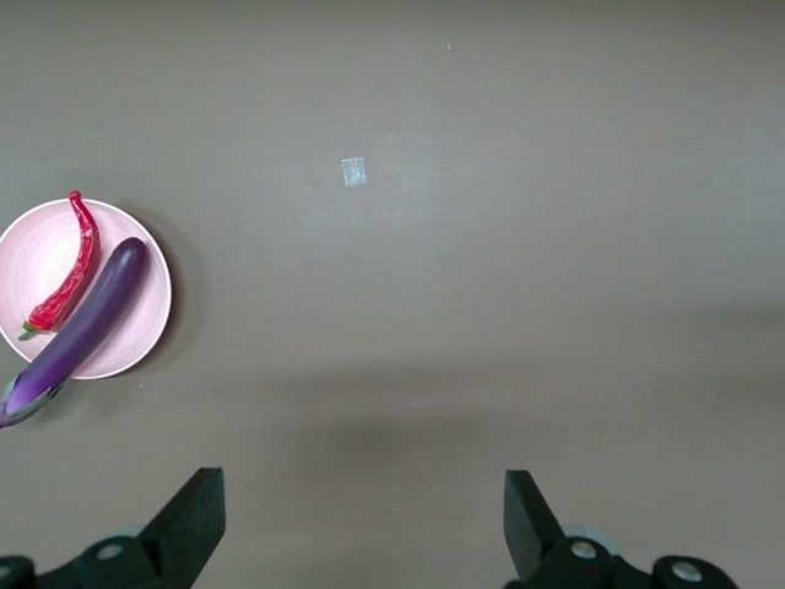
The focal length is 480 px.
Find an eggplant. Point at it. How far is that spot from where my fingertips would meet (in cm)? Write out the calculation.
Where the fingertips would meet: at (366, 479), depth ≈ 16.4 cm
Eggplant: at (115, 288), depth ≈ 50.9 cm
Ahead = object depth - fingertip depth = 50.9 - 16.4 = 34.5 cm
Right of the fingertips ≈ -29.2 cm
Down from the fingertips ≈ -7.4 cm
Straight-line distance = √(ahead² + right² + down²) = √(34.5² + (-29.2)² + (-7.4)²) = 45.8 cm
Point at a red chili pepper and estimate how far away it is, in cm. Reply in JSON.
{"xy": [53, 312], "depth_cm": 51.4}
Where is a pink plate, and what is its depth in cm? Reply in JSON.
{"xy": [39, 246], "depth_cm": 53.0}
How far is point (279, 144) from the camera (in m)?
0.532
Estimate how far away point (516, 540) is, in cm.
13.3
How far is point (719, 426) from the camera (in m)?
0.557
